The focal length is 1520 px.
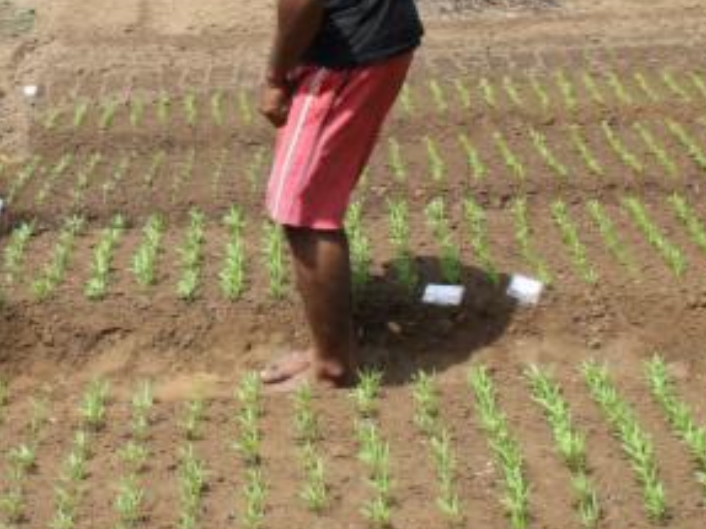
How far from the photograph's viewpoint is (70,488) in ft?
15.0

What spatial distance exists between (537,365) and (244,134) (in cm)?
379

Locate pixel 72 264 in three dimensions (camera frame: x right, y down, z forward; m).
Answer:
(-1.18, 0.00, 6.37)

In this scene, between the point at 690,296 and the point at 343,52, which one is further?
the point at 690,296

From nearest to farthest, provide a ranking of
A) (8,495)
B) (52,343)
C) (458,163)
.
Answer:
1. (8,495)
2. (52,343)
3. (458,163)

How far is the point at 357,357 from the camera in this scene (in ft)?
17.7

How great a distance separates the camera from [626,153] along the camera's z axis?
7919mm

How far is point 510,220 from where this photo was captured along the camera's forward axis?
6840 mm

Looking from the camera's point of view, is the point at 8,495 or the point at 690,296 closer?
the point at 8,495

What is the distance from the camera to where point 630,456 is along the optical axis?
468 centimetres

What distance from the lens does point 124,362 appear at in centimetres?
569

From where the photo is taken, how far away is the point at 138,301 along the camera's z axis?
19.5 feet

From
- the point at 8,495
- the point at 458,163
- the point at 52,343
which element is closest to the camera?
the point at 8,495

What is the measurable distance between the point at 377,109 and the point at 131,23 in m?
8.94

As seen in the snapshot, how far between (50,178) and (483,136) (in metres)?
2.33

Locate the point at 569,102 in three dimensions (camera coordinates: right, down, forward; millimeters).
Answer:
(1236, -947, 9106)

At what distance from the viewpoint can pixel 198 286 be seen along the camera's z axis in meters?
6.05

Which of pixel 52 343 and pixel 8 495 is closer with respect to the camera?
pixel 8 495

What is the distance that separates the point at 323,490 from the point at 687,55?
267 inches

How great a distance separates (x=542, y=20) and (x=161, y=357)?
25.4ft

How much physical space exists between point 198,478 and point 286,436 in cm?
44

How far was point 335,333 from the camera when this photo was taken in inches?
199

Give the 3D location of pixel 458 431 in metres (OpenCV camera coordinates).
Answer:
(0.32, 0.52, 4.86)
